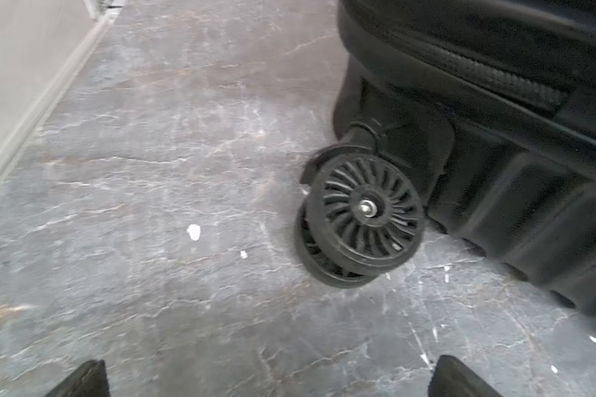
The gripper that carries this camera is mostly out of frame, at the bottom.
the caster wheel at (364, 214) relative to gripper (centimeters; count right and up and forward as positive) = 4.0, 2.0, 5.8
